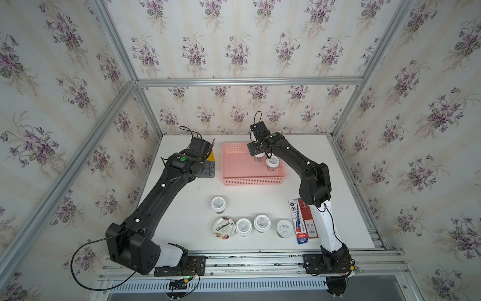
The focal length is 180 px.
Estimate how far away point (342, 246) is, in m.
0.654
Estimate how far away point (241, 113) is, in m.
1.159
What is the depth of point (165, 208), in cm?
47.2
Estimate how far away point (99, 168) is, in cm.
74.7
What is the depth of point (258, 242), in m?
0.826
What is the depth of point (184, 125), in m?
1.202
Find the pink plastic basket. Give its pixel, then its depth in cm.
(237, 169), 104.6 cm
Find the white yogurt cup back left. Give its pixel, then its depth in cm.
(218, 204), 84.8 cm
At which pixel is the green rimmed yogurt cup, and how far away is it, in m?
(284, 228), 0.788 m
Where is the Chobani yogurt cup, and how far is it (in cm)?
(224, 227), 79.9 cm
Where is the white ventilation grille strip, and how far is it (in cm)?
(283, 285), 70.9 cm
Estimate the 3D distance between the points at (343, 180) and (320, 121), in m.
0.409
